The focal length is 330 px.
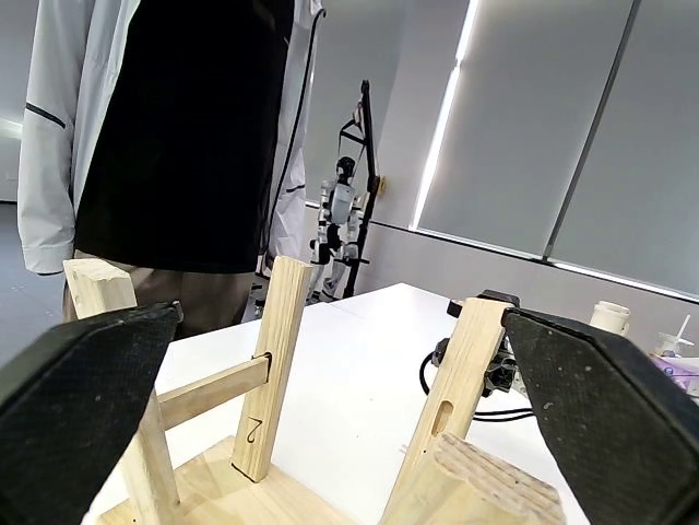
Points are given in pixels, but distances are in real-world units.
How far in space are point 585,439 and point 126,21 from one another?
0.79 m

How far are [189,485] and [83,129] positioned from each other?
0.61 meters

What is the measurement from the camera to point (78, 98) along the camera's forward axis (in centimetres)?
55.5

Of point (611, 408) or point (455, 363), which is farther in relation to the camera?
point (455, 363)

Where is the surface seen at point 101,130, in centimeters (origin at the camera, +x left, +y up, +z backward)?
(43.7, 27.5, -58.3)

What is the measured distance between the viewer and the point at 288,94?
0.80m

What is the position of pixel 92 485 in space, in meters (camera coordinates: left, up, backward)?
(0.050, -0.039, -0.064)

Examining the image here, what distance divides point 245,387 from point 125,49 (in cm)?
63.5

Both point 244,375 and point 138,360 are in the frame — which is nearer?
point 138,360

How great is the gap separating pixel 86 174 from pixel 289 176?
42.6 centimetres

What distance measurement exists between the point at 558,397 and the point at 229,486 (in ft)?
1.04

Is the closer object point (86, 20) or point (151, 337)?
point (151, 337)

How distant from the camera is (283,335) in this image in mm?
284

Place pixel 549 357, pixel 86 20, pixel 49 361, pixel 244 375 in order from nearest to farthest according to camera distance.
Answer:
1. pixel 49 361
2. pixel 549 357
3. pixel 244 375
4. pixel 86 20

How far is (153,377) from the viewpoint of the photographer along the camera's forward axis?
0.09 metres

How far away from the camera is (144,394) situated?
82mm

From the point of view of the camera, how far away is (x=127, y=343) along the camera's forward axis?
0.07 metres

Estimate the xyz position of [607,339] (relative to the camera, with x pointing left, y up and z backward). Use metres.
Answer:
(-0.051, -0.010, -0.066)

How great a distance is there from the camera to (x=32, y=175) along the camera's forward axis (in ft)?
1.81

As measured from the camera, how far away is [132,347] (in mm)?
76

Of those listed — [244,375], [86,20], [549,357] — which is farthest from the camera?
[86,20]

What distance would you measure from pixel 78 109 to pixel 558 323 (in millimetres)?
767

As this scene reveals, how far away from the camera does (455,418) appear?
260 mm
